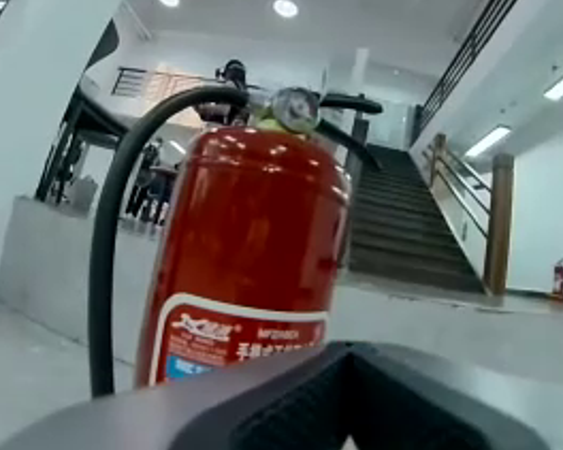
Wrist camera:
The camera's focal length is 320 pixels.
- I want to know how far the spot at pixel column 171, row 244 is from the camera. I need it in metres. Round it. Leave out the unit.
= 0.2
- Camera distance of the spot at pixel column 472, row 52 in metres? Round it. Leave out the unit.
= 3.6
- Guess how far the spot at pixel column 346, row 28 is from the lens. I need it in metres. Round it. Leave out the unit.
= 6.3
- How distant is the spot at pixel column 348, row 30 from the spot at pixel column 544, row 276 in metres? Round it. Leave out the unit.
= 6.3
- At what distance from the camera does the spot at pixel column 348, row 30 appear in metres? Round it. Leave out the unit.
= 6.3
